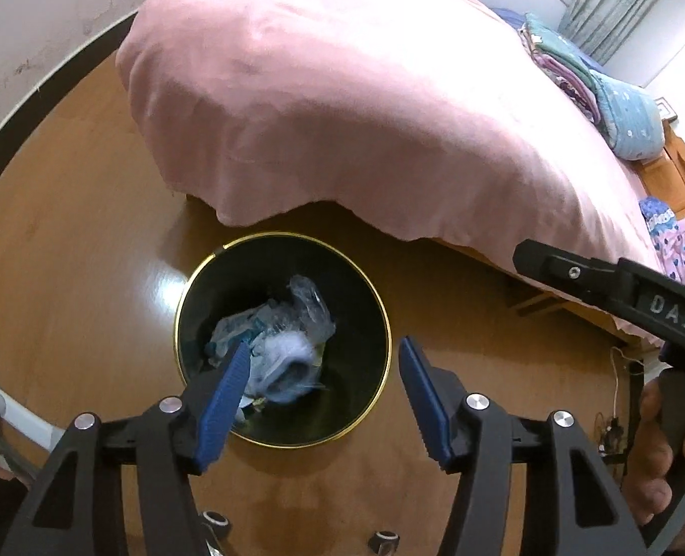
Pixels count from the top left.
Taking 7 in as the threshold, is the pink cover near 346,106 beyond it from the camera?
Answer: Yes
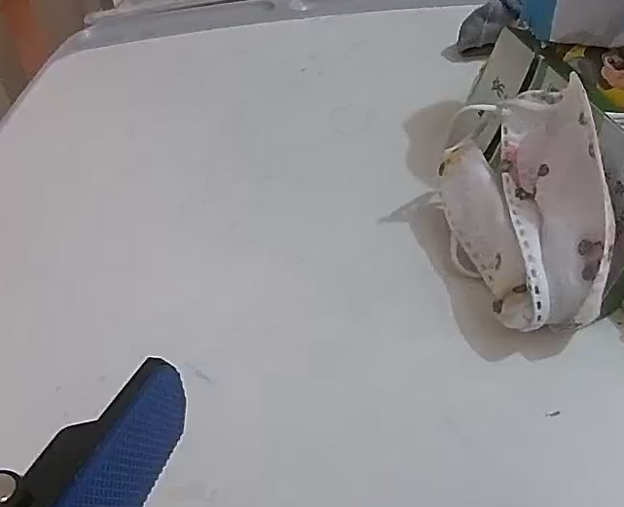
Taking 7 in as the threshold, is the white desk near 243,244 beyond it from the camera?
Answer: Yes
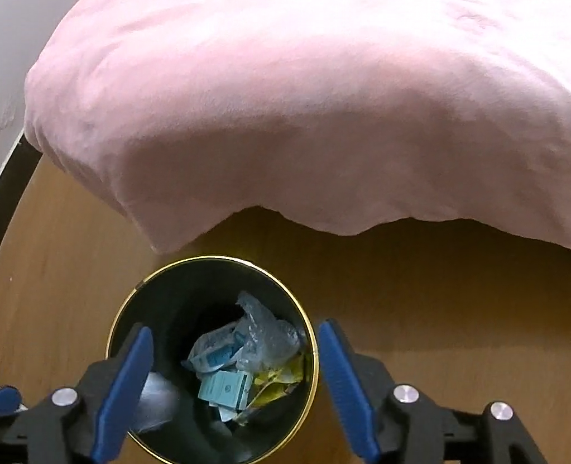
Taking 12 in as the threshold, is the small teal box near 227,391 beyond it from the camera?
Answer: Yes
